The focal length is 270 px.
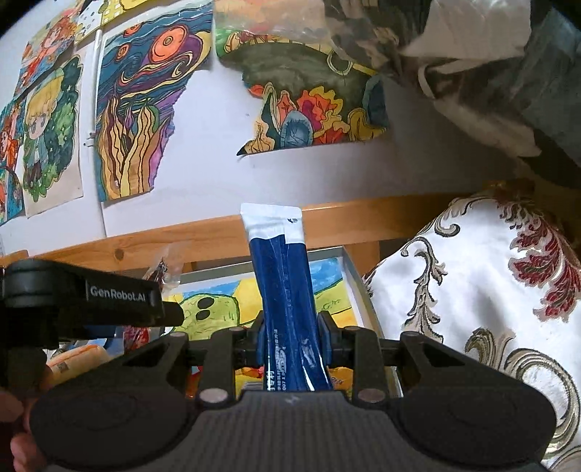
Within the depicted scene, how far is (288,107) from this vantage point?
373mm

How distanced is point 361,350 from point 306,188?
0.34m

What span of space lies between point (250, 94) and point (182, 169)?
0.534 feet

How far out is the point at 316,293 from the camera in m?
0.31

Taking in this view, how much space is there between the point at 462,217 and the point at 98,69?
0.67 meters

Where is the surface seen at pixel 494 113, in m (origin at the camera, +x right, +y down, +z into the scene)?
(0.185, -0.129, 0.172)

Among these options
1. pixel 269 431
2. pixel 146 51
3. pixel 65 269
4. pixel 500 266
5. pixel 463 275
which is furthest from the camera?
pixel 146 51

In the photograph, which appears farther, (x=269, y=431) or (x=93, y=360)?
(x=93, y=360)

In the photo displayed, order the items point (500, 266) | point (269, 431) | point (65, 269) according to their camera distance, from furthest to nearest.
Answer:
point (500, 266) > point (65, 269) > point (269, 431)

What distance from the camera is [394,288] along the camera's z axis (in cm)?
24.5

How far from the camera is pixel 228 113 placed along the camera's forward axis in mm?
377

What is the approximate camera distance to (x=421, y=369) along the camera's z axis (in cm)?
6.4

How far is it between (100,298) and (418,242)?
10.58 inches

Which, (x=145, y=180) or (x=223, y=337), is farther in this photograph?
(x=145, y=180)

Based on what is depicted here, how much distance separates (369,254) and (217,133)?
293mm

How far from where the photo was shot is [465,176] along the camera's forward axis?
1.237 ft

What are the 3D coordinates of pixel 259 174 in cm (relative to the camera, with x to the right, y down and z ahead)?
(-5.1, -11.9, 39.8)

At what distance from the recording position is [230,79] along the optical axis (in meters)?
0.36

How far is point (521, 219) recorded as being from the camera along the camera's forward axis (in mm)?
173

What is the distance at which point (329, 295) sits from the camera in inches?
11.86

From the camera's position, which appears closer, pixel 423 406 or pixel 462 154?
pixel 423 406

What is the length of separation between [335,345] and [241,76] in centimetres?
42.1

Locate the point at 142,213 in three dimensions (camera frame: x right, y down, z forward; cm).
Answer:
(-26.5, -6.8, 41.8)
